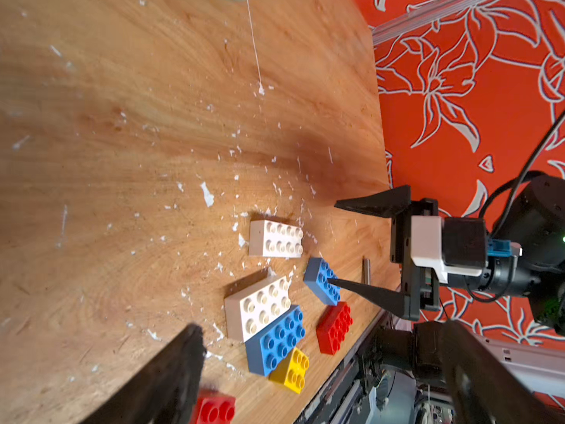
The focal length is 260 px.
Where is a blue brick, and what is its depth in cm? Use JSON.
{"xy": [273, 342], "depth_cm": 23.3}
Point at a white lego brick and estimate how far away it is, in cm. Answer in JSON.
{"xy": [258, 305], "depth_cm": 22.8}
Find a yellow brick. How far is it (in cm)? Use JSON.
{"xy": [289, 374], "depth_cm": 25.1}
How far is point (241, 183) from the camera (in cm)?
25.3
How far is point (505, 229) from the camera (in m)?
0.255
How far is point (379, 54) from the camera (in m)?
0.838
